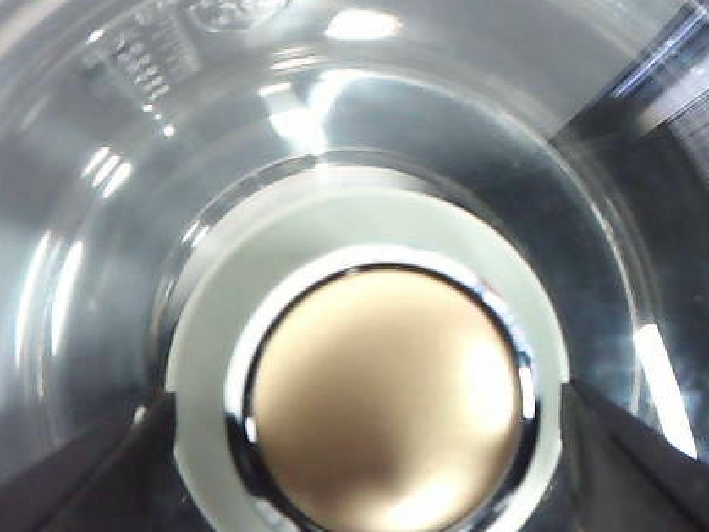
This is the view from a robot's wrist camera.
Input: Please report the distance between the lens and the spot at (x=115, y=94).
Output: The z-distance from the camera to the spot at (x=115, y=94) is 19.8 centimeters.
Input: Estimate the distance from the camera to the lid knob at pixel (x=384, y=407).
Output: The distance from the camera to the lid knob at pixel (x=384, y=407) is 11.0 centimeters.
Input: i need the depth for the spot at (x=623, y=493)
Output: Seen from the camera, the spot at (x=623, y=493) lies at a depth of 10.1 centimeters.
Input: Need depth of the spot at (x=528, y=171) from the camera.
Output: Looking through the camera, the spot at (x=528, y=171) is about 25.1 centimeters away.
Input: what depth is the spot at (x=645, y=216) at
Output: The camera is separated from the spot at (x=645, y=216) by 22.7 centimeters.
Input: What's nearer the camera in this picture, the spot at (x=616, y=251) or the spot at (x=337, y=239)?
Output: In the depth comparison of the spot at (x=616, y=251) and the spot at (x=337, y=239), the closer one is the spot at (x=337, y=239).
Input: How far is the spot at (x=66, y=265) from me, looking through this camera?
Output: The spot at (x=66, y=265) sits 22.5 centimeters from the camera.
